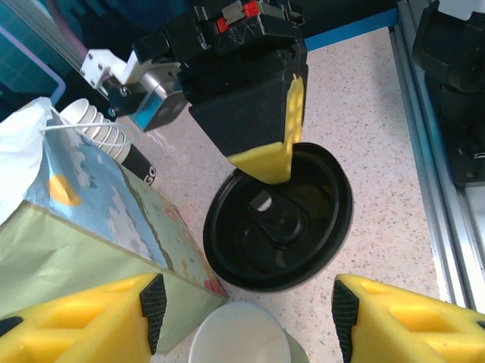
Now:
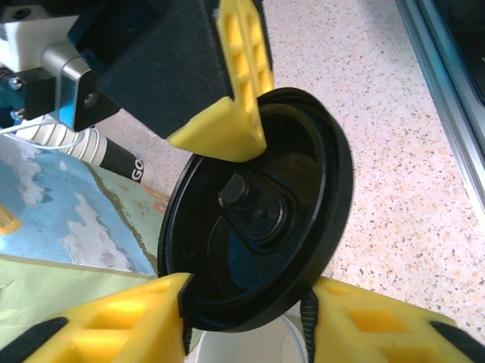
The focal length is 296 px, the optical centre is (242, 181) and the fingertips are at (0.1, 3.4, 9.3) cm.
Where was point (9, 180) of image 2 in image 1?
[69, 163]
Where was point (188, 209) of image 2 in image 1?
[226, 209]
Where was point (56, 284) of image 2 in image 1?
[95, 256]
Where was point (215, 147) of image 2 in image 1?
[258, 170]
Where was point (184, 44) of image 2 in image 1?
[264, 105]
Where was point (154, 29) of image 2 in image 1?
[247, 90]
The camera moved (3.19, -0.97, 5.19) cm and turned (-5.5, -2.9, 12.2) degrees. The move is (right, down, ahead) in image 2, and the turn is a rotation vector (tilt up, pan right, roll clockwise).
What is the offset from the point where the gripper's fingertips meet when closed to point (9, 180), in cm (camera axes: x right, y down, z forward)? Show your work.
Match in image 1: (69, 163)
Lens distortion: small
With the camera's turn undone = (69, 163) rotated by (5.5, 2.9, -12.2) degrees = (85, 170)
Parallax in x = 85 - 9 = 76 px
Pixels from centre = 85 - 242 = -157 px
Depth = (focal length · move right - pixels from centre · move ahead) / parallax = (296 · 3.19 - (-157) · 5.19) / 76 = (944.24 - (-814.83)) / 76 = 1759.07 / 76 = 23.1 cm
Right of the camera ≈ -18.4 cm
Down from the camera ≈ -0.1 cm
From the fingertips = (right, down, depth) - fingertips = (-18.4, -0.1, 23.1) - (0.1, 3.4, 9.3) = (-18.5, -3.5, 13.8) cm
If I closed now, would that point be between the fingertips? no
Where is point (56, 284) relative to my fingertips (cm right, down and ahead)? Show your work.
Match in image 1: (95, 256)
Lens distortion: small
With the camera's turn undone = (95, 256) rotated by (5.5, 2.9, -12.2) degrees = (132, 252)
Parallax in x = 132 - 56 = 76 px
Pixels from centre = 132 - 242 = -110 px
Depth = (focal length · move right - pixels from centre · move ahead) / parallax = (296 · 3.19 - (-110) · 5.19) / 76 = (944.24 - (-570.9)) / 76 = 1515.14 / 76 = 19.9 cm
Right of the camera ≈ -12.6 cm
Down from the camera ≈ 7.1 cm
From the fingertips = (right, down, depth) - fingertips = (-12.6, 7.1, 19.9) - (0.1, 3.4, 9.3) = (-12.7, 3.7, 10.6) cm
If I closed now, would that point be between the fingertips? no
